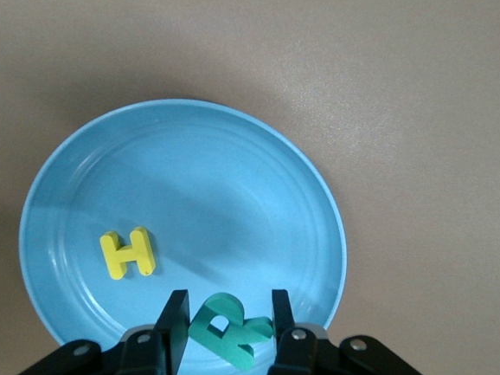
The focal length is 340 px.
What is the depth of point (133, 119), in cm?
18.9
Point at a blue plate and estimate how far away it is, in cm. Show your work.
Location: (237, 210)
Endpoints: (20, 235), (334, 204)
Apparent size = sqrt((334 - 20)**2 + (235 - 204)**2) = 316 px
True size ~ 18.6 cm
Distance = focal length * true size / apparent size = 340 * 18.6 / 316 = 20.0 cm
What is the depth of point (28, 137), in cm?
20.8
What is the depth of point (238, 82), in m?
0.200
